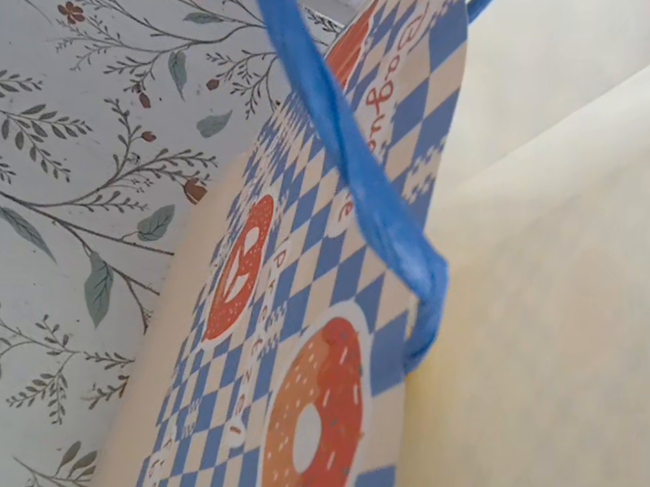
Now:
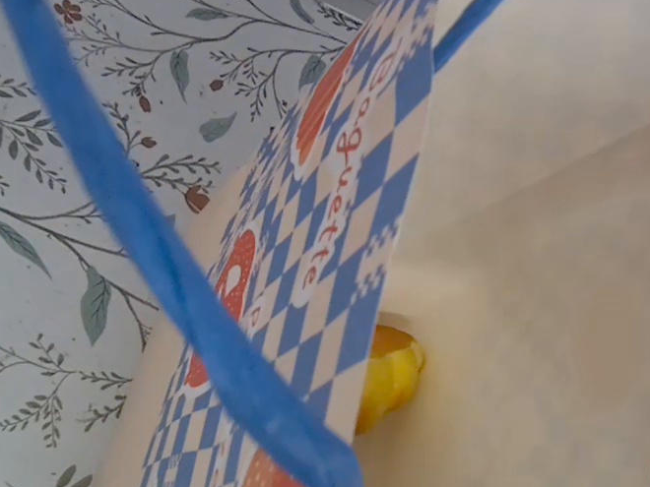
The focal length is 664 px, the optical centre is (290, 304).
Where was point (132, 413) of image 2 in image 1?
[135, 391]
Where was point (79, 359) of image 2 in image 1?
[83, 340]
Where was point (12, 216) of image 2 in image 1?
[18, 203]
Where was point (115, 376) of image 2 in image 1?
[118, 357]
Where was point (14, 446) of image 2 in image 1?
[21, 421]
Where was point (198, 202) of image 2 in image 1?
[196, 193]
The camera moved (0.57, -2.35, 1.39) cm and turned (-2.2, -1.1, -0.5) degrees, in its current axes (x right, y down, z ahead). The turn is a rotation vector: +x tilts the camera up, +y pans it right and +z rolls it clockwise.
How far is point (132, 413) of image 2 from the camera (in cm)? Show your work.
Same point in image 1: (135, 391)
Lens distortion: small, but non-square pixels can throw off triangulation
Depth by eye ≈ 32.2 cm
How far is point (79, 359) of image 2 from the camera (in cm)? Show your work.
Same point in image 1: (83, 340)
Lens distortion: small
Corrected for the turn = (83, 340) rotated by (2.2, 1.1, 0.5) degrees = (97, 313)
Shift in y = 313 - 359 = -46 px
Pixels from centre = 313 - 304 = 9 px
Depth = (focal length * move down - pixels from centre * move ahead) / shift = (664 * (-2.35) - 9 * 1.39) / (-46) = (-1560.4 - 12.51) / (-46) = -1572.91 / (-46) = 34.2 cm
